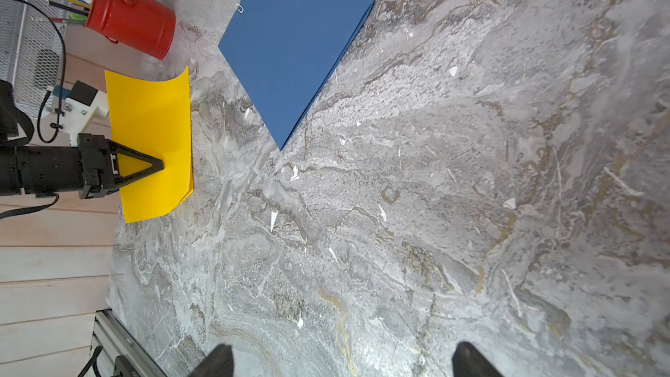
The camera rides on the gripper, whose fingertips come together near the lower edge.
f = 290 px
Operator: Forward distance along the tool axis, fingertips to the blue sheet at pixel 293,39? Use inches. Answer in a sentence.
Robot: Along the gripper's pointing direction, the blue sheet at pixel 293,39 lies ahead of the fingertips by 9.7 in.
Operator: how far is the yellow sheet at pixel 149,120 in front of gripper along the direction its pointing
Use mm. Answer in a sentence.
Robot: The remaining forward travel before the fingers are even with the yellow sheet at pixel 149,120 is 347 mm.
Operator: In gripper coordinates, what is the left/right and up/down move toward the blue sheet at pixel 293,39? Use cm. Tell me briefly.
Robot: Shift 5.2 cm to the left and 8.9 cm up.
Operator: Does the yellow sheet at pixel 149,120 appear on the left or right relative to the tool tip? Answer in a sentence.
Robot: The side of the gripper that the yellow sheet at pixel 149,120 is on is the left.
